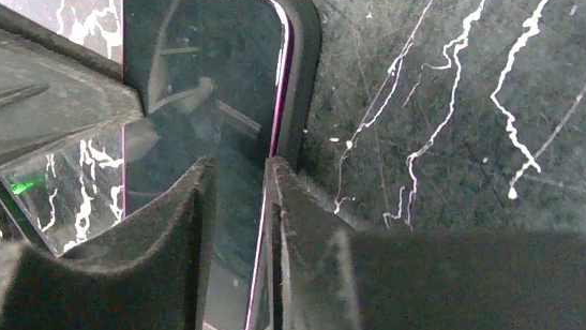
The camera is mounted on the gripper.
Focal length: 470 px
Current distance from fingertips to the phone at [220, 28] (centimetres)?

4 centimetres away.

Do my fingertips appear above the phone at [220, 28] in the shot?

No.

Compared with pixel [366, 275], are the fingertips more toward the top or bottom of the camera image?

The fingertips are closer to the top edge than pixel [366, 275].

